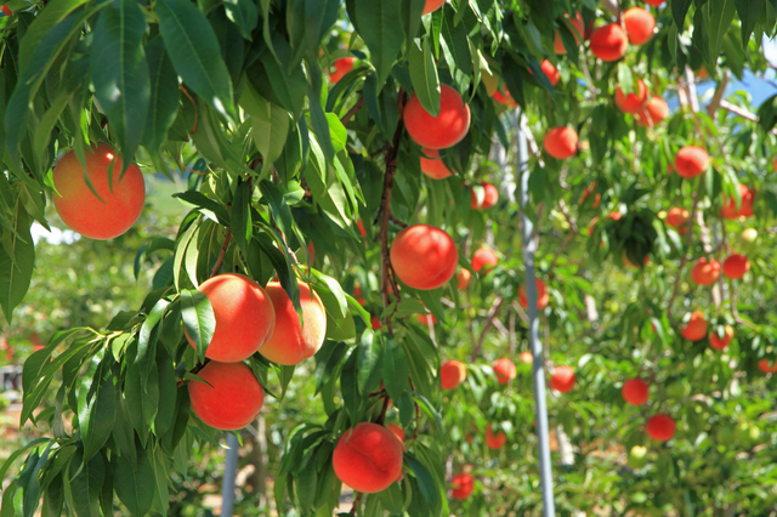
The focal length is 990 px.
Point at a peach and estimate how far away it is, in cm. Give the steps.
Pixel: (109, 193)
Edges: (57, 162), (134, 221)
Size in pixels = sqrt((134 - 57)^2 + (221 - 162)^2) = 97 px
Actual size: about 9.3 cm
Depth = focal length * actual size / size in pixels = 990 * 9.3 / 97 = 94.9 cm
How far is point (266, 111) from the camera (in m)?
0.815
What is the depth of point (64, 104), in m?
0.706
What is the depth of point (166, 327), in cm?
91.8
